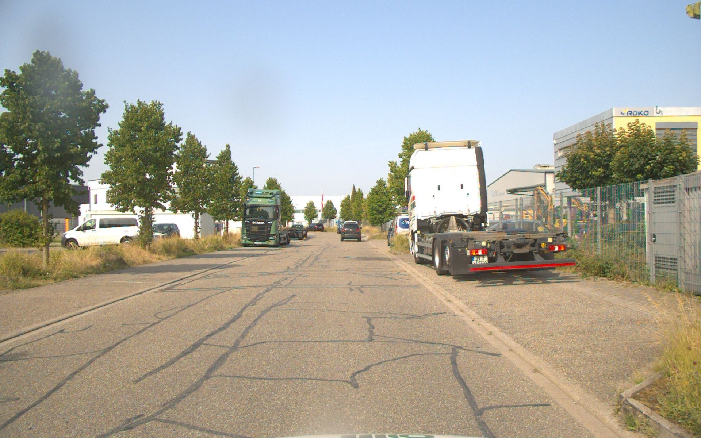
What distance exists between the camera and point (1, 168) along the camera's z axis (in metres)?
14.7

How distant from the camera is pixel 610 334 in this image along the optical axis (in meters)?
7.31

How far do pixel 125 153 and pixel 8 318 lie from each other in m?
13.7

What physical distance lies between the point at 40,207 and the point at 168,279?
3.66 metres

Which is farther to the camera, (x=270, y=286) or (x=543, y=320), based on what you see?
(x=270, y=286)

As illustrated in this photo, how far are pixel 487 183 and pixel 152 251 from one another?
44.1 feet

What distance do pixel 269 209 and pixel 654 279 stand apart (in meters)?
30.7

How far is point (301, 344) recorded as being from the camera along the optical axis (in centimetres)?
718

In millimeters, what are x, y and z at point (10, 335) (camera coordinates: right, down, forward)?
(-4806, 1585, 8183)

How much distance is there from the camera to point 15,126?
14.4 meters

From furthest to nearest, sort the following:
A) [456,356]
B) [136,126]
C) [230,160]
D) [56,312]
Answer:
[230,160]
[136,126]
[56,312]
[456,356]

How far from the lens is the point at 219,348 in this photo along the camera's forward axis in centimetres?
695

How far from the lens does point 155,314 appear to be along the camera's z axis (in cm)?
978

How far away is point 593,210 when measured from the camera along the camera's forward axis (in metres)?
14.8

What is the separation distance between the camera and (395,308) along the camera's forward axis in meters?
10.0

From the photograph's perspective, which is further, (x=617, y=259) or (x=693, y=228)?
(x=617, y=259)

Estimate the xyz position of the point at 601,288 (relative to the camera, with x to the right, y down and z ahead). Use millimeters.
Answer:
(4831, 1365, 11586)

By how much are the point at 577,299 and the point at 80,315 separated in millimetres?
8502

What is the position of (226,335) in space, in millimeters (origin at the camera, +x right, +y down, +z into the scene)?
(-1672, 1488, 7631)

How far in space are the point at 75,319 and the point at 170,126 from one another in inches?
589

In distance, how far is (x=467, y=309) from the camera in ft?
32.2

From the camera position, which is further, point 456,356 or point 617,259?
point 617,259

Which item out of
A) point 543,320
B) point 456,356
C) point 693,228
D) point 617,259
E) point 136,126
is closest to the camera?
point 456,356
